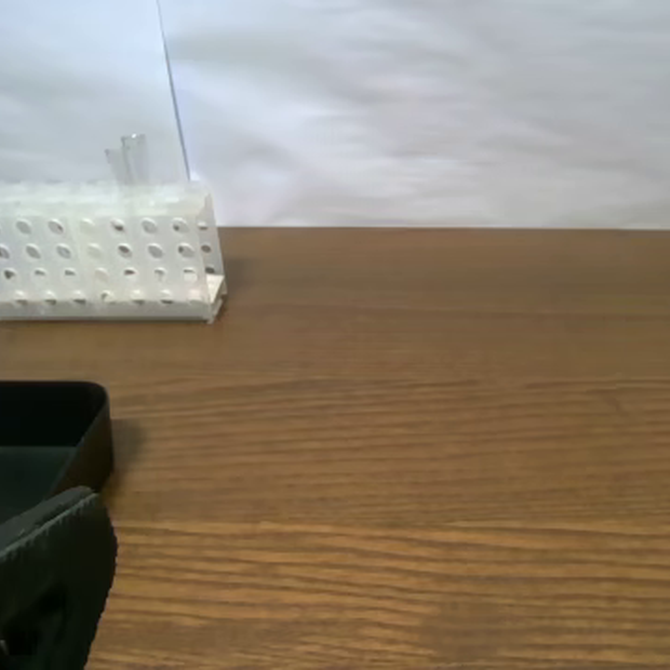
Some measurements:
Q: Give the straight-line distance between the black tray at (38,421) and the tool tip. In cm, please.
A: 32.0 cm.
